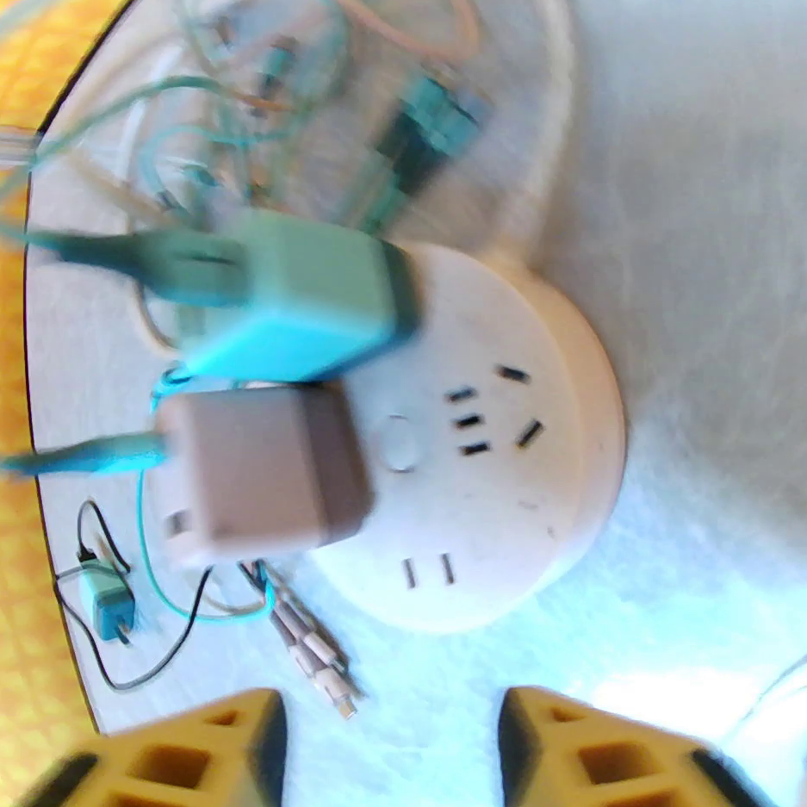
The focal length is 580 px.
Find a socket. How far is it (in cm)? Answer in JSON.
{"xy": [489, 424], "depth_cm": 12.7}
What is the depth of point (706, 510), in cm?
12.0
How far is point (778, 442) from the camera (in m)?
0.11
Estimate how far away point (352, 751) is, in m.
0.21
